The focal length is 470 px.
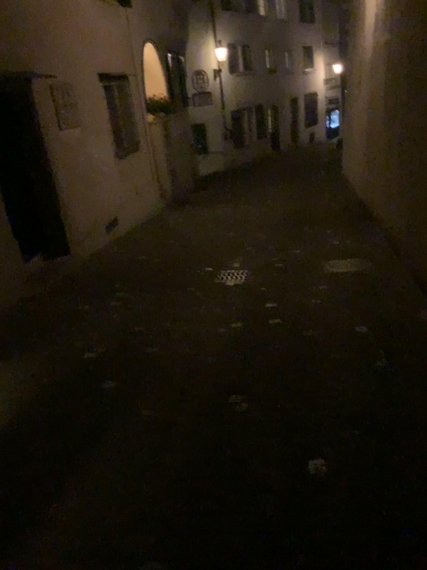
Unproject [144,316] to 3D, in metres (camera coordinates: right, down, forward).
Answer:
(-0.62, 0.34, 4.28)

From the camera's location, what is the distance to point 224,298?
4.55m

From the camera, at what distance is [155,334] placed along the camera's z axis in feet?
12.7

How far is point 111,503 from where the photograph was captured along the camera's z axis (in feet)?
6.77

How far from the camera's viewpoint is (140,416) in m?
2.72

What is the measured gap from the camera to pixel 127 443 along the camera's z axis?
2.48 metres

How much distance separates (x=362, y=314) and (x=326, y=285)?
740 millimetres

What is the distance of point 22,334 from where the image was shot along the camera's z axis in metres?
4.03

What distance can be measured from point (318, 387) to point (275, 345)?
0.71 m

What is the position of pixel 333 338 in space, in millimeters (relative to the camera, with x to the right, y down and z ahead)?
(870, 428, 3385)

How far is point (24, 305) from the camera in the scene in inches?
191

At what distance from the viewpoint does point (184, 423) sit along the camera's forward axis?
2609 millimetres

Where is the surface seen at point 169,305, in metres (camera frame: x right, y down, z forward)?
(-0.42, 0.25, 4.53)

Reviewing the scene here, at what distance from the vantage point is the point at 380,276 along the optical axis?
448 cm
